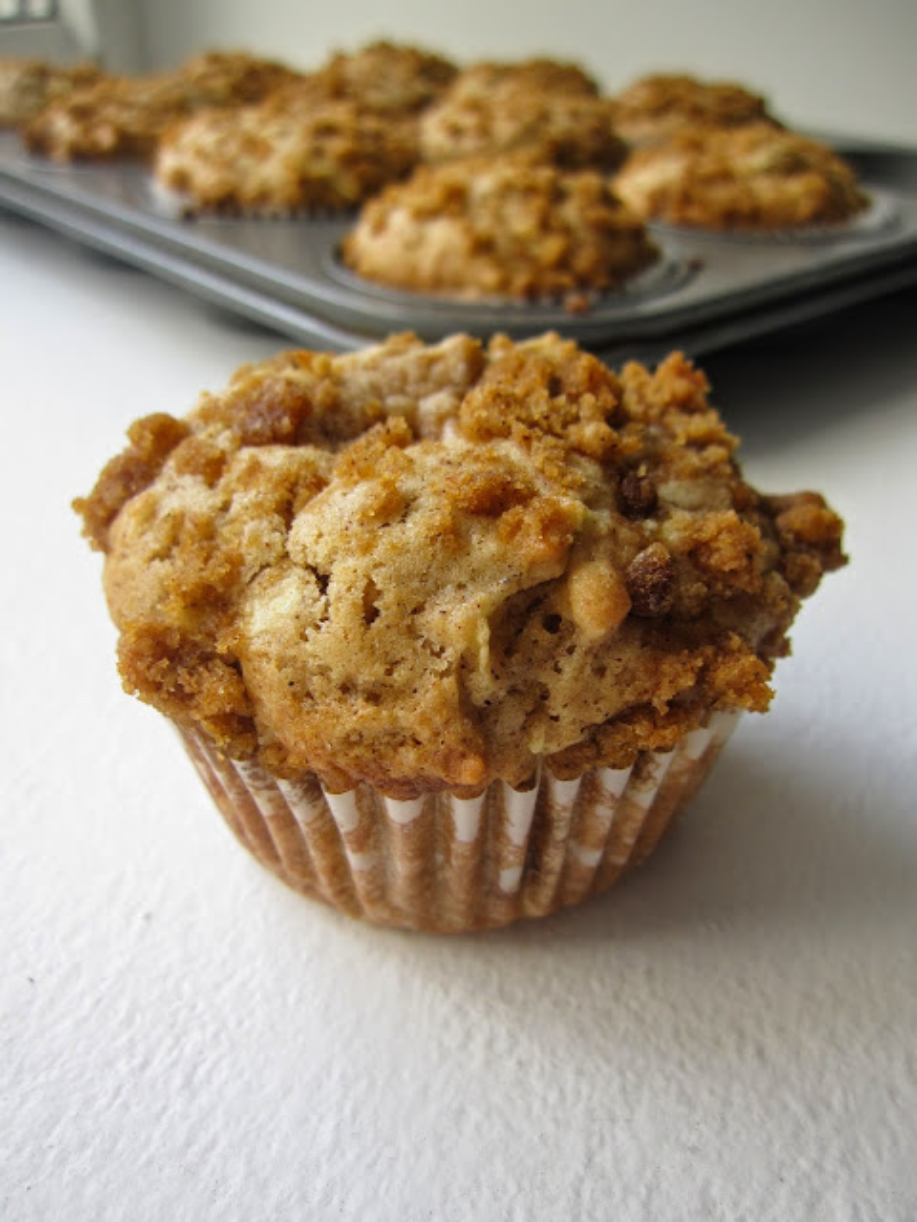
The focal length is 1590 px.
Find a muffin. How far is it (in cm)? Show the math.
Location: (453, 615)
Edge pixels: (109, 604), (791, 615)
Apparent size = √((791 − 109)² + (615 − 604)²) = 682 px
Actual size ≈ 7.6 cm
Distance = focal length × actual size / apparent size = 1590 × 7.6 / 682 = 17.7 cm
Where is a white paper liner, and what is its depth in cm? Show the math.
Location: (461, 837)
Edge pixels: (247, 844), (667, 825)
Apparent size = √((667 − 247)² + (844 − 825)²) = 420 px
Actual size ≈ 4.9 cm
Distance = focal length × actual size / apparent size = 1590 × 4.9 / 420 = 18.6 cm
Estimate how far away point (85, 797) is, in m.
0.217
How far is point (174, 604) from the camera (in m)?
0.173
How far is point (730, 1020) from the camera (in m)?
0.185
